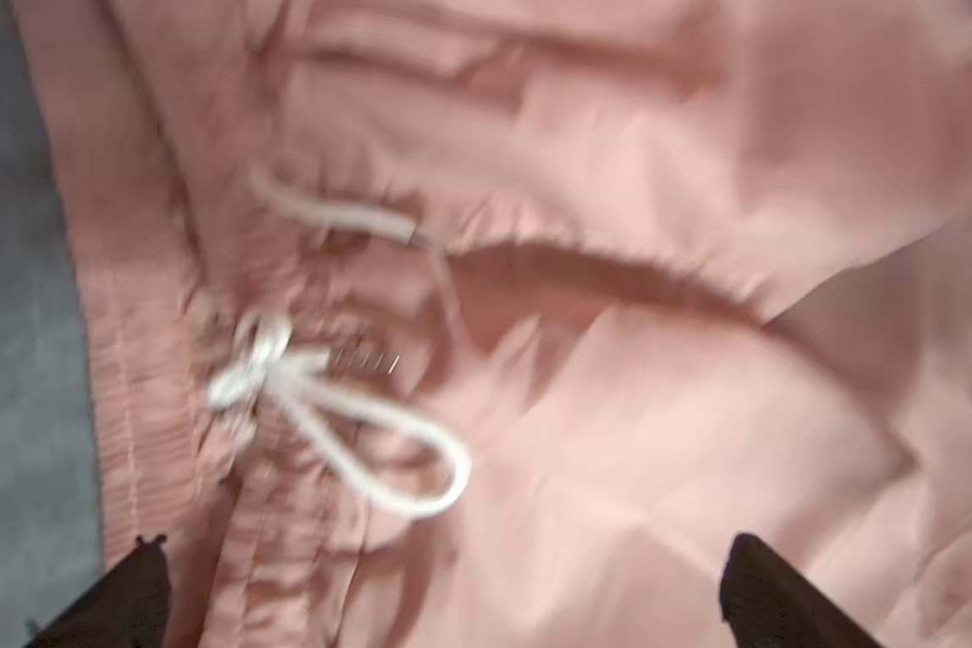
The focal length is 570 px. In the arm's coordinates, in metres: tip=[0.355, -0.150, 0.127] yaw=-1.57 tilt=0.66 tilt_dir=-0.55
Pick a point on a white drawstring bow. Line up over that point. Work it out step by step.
White drawstring bow: at (346, 436)
Spot straight below the gripper: (331, 447)
Offset right in the picture ≈ 0.006 m
Offset up in the picture ≈ 0.002 m
Picture right, in the arm's axes = (cos(yaw), sin(yaw)) = (cos(-1.57), sin(-1.57)) = (0.001, -1.000)
Picture up, in the arm's axes = (-sin(yaw), cos(yaw)) = (1.000, 0.001)
Move = offset right × picture right + offset up × picture up = 0.006 × (0.001, -1.000) + 0.002 × (1.000, 0.001) = (0.002, -0.006) m
New position = tip + move = (0.355, -0.150) + (0.002, -0.006) = (0.357, -0.156) m
Length of the move = √(0.002² + (-0.006)²) = 0.006 m
Already lined up (within 0.02 m)? 0.006 < 0.02, so yes
